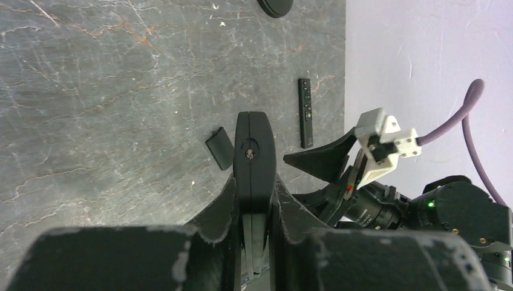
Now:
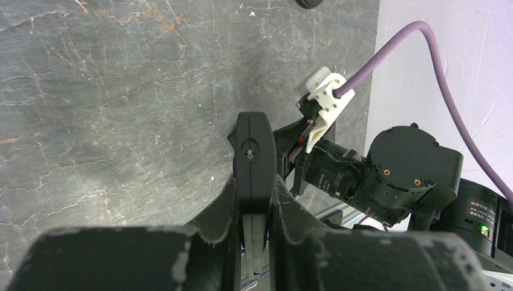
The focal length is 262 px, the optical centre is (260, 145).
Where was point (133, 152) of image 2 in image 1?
[112, 159]
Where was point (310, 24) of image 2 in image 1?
[279, 32]
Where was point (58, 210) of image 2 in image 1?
[36, 220]
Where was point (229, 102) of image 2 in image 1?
[205, 108]
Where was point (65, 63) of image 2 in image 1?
[38, 75]
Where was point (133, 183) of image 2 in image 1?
[113, 191]
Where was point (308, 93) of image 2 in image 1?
moved
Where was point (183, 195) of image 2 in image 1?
[165, 200]
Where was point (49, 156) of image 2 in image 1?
[25, 166]
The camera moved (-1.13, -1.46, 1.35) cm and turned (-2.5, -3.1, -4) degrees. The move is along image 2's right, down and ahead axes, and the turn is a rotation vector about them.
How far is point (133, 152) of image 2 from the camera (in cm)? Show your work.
Same point in image 1: (112, 159)
Lens distortion: small
Corrected for the turn = (112, 159) rotated by (2.5, 3.1, 4) degrees = (130, 138)
Parallax in y = 138 - 152 = -14 px
Pixels from centre = 138 - 145 = -7 px
Depth = (focal length · move down - pixels from centre · move ahead) / parallax = (262 · (-1.46) - (-7) · 1.35) / (-14) = (-382.52 - (-9.45)) / (-14) = -373.07 / (-14) = 26.6 cm
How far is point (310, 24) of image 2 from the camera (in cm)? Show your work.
Same point in image 1: (279, 32)
Lens distortion: small
Corrected for the turn = (279, 32) rotated by (2.5, 3.1, 4) degrees = (302, 20)
Parallax in x = 302 - 310 = -8 px, too small to triangulate
Depth by eye ≈ 47.1 cm
